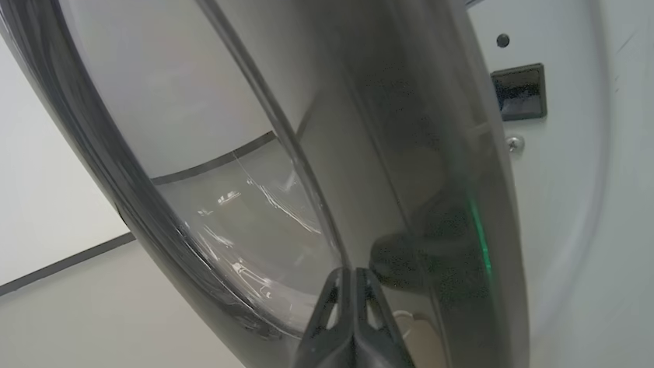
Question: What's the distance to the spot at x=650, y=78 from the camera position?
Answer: 4.1 inches

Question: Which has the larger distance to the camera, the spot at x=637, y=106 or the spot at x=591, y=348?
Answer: the spot at x=591, y=348

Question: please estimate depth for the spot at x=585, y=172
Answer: 5.1 inches

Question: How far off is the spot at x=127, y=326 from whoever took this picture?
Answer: 38.7 inches

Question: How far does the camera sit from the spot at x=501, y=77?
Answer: 5.7 inches

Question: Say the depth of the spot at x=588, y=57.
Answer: 4.4 inches

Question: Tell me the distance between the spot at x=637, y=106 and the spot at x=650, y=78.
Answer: 0.3 inches

